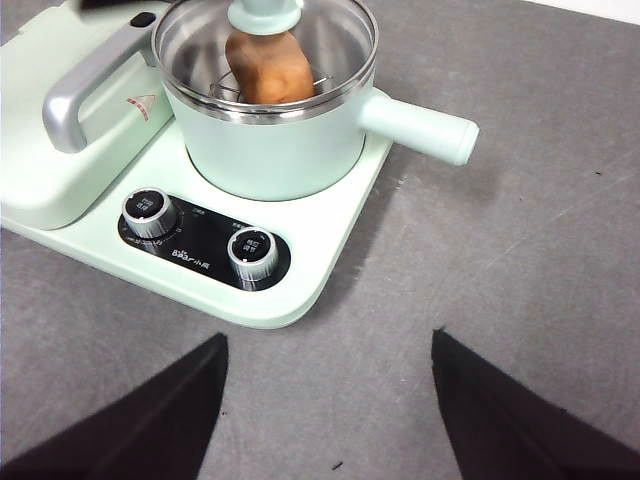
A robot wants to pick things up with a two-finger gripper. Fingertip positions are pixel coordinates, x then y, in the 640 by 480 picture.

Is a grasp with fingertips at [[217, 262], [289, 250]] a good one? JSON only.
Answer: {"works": true}

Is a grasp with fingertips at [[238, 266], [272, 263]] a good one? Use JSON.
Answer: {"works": false, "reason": "too_narrow"}

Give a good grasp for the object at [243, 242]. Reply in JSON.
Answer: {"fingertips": [[216, 266], [291, 250]]}

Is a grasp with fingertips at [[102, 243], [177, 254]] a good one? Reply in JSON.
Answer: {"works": false, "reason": "misses"}

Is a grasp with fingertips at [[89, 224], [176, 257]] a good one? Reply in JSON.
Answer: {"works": false, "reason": "slips"}

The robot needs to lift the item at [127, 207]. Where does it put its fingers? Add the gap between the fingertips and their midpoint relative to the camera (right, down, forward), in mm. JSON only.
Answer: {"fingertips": [[116, 215], [188, 223]], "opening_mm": 54, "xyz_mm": [-130, -14, 334]}

